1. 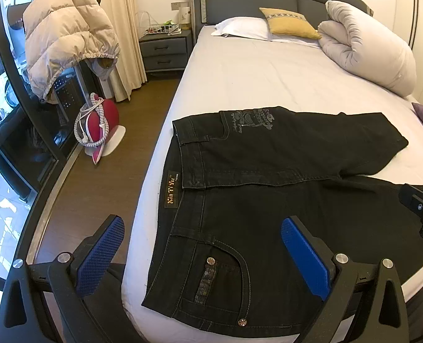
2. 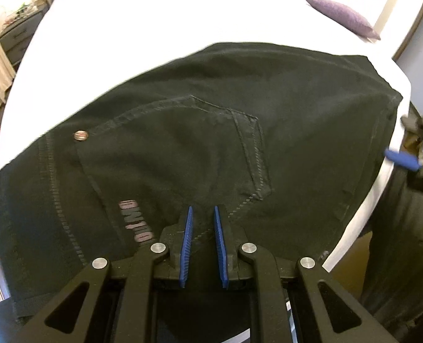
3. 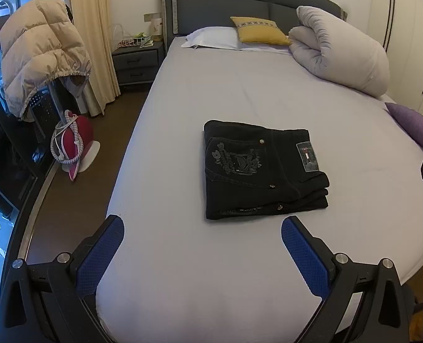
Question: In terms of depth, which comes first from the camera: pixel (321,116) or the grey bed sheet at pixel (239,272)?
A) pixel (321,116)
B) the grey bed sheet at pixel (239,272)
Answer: B

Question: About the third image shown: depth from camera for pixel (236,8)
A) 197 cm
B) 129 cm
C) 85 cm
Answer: B

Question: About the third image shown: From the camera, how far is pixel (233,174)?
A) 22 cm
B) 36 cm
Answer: B

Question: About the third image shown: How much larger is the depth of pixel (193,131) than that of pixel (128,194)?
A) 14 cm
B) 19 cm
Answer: A

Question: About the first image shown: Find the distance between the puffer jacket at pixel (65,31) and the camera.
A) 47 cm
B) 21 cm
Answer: A

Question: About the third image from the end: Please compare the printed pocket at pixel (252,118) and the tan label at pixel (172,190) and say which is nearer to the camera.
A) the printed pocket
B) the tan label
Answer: B

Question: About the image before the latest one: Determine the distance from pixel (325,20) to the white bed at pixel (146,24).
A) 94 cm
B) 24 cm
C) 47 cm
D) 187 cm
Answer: A

